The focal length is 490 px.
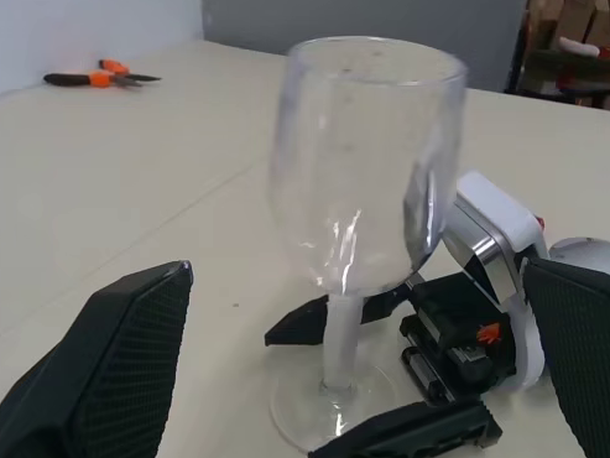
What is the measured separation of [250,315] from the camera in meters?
0.301

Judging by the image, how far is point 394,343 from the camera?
0.940 ft

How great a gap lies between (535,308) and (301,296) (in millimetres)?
223

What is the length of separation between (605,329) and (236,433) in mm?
201

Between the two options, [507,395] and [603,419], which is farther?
[507,395]

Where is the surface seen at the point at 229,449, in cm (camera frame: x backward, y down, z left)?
(-23.1, 10.5, 3.6)

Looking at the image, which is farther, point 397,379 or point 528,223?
point 397,379

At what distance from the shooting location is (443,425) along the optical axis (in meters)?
0.204

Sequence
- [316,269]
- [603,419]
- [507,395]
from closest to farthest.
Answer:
[603,419], [316,269], [507,395]

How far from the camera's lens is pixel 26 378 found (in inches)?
2.53

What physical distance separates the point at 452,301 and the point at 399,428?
72mm

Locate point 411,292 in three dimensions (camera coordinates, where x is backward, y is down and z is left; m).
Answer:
(-0.263, 0.035, -0.058)

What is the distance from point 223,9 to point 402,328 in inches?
28.79

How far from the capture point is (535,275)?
0.319 ft

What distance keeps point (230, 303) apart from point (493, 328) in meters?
0.159

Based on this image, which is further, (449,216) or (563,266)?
(449,216)

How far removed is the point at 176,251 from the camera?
35.2cm

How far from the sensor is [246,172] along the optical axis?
0.452 meters

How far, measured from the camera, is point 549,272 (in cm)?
9.2

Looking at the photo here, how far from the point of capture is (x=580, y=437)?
0.081 metres

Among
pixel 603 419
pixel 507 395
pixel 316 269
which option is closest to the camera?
pixel 603 419

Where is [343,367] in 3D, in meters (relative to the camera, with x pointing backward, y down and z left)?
(-0.247, 0.070, -0.020)
